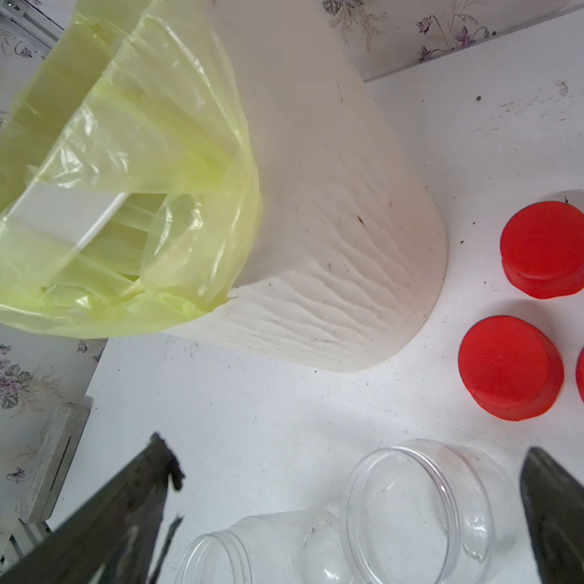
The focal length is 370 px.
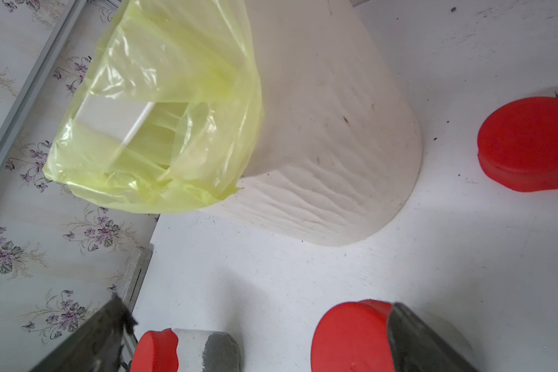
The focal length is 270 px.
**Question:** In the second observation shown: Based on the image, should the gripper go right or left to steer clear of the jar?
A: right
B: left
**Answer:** A: right

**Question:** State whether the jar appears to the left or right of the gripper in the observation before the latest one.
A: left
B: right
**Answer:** B: right

